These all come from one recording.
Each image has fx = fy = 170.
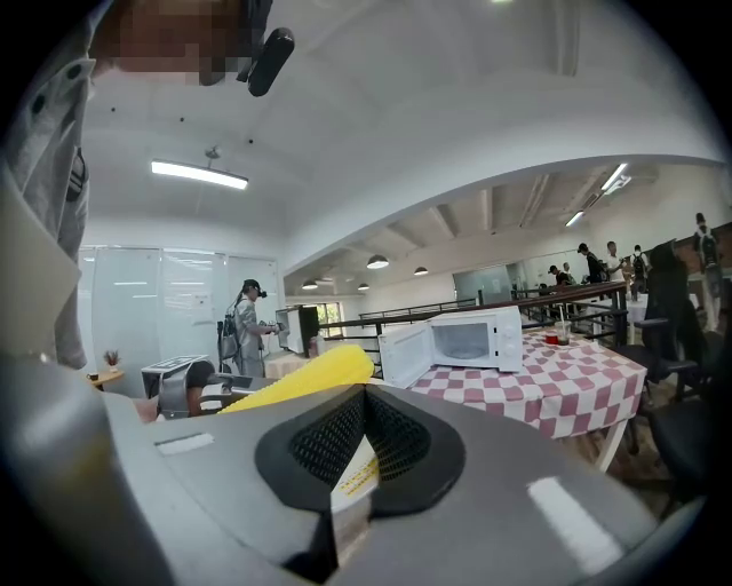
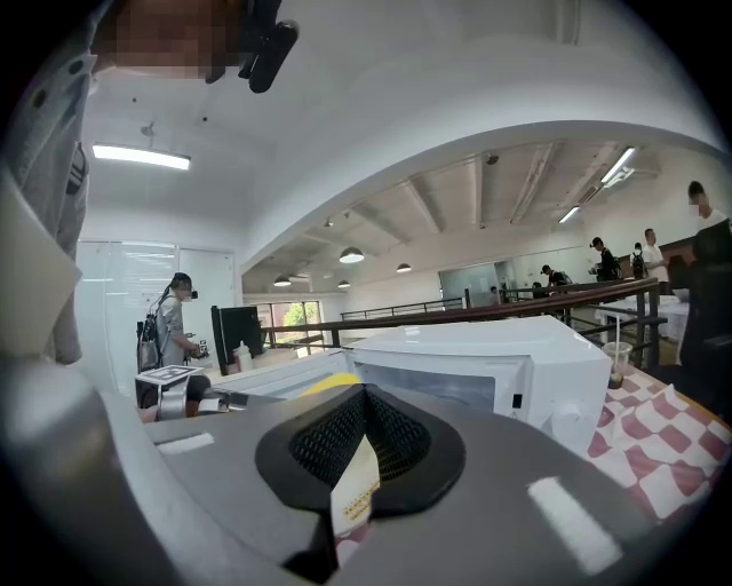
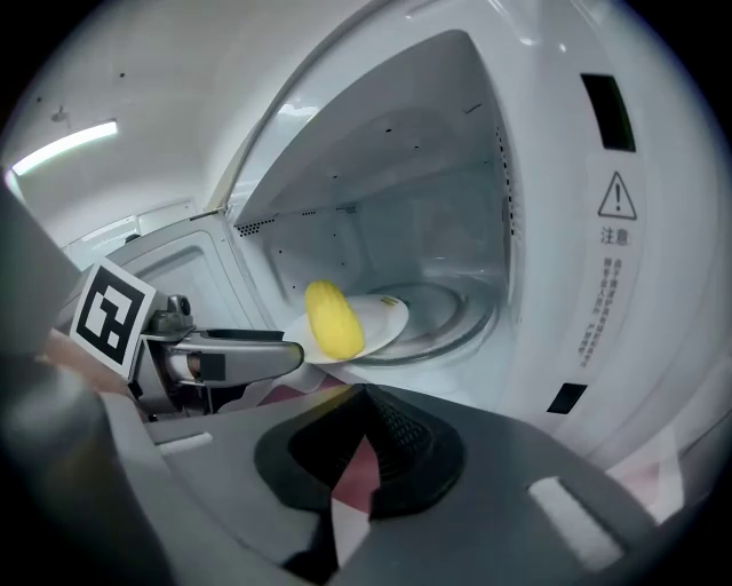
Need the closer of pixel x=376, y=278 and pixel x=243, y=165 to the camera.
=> Pixel x=243, y=165
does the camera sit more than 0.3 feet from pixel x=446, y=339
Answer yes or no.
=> Yes
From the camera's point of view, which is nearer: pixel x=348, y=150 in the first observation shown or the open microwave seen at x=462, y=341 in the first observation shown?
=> The open microwave seen at x=462, y=341 in the first observation shown
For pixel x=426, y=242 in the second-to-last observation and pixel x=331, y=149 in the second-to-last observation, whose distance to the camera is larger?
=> Pixel x=426, y=242 in the second-to-last observation
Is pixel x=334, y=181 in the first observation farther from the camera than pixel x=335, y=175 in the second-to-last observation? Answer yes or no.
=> Yes
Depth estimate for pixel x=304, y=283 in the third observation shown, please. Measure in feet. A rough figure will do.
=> About 1 foot
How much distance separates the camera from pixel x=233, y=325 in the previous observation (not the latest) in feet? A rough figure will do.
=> About 4 feet
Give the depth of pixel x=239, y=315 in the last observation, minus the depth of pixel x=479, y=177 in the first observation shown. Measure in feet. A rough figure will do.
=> -4 feet
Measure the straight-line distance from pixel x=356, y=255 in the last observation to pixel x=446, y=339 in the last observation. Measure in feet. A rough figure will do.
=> About 1 foot
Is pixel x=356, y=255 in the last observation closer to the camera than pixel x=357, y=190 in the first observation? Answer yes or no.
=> Yes
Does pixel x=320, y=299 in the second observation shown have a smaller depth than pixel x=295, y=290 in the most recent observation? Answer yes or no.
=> No
